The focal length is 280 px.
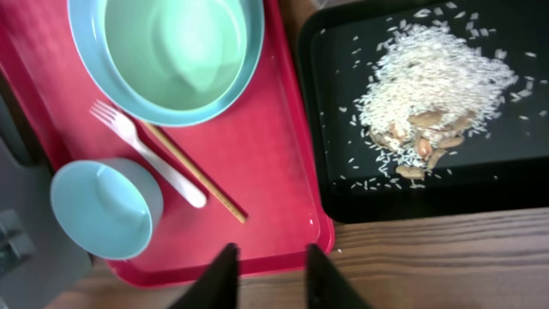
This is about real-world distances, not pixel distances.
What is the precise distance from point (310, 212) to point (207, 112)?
0.502 ft

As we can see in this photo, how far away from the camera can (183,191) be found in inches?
12.46

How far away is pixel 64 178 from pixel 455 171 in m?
0.401

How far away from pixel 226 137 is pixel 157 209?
0.114m

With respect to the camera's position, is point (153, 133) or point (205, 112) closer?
point (205, 112)

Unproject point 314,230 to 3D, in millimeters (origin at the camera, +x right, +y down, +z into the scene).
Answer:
(48, 87, 315)

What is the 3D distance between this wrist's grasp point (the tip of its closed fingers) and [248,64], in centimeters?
18.7

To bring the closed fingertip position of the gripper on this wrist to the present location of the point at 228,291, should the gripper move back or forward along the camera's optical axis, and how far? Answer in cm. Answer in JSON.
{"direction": "back", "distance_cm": 2.2}

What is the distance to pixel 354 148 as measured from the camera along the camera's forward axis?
27.7 cm

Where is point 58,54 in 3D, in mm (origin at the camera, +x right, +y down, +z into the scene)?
(-227, -106, 293)

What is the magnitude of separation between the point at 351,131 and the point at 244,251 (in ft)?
0.632

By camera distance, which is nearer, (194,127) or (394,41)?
(394,41)

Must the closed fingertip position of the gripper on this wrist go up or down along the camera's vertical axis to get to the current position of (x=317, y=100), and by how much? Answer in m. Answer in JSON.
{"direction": "up", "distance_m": 0.086}

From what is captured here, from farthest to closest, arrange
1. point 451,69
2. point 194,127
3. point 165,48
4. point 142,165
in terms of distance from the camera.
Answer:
point 142,165 > point 194,127 > point 165,48 > point 451,69

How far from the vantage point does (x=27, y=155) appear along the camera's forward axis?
332 millimetres

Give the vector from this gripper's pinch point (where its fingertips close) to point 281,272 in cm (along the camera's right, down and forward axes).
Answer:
(1.2, 10.4, 23.0)

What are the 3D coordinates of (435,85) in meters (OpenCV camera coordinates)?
(0.143, -0.060, 0.242)

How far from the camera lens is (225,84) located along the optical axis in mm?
264

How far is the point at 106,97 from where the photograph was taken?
0.986 feet

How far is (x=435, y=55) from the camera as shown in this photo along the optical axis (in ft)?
0.779

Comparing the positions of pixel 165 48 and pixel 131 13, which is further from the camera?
pixel 165 48

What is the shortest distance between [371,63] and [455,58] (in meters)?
0.070

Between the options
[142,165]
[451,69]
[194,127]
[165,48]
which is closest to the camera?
[451,69]

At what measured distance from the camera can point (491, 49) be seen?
9.10 inches

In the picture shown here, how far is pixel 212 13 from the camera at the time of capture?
0.821 ft

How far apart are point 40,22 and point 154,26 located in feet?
0.434

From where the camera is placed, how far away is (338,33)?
24.6 centimetres
